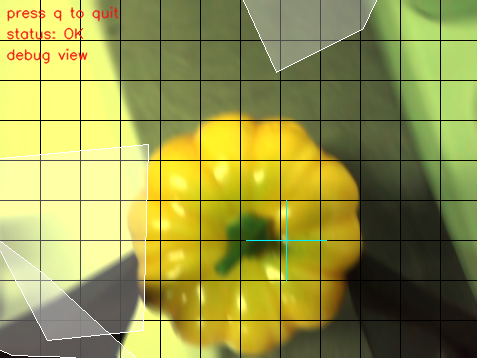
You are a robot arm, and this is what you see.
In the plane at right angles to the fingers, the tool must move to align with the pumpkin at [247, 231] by 0.0 cm left and 2.4 cm up.
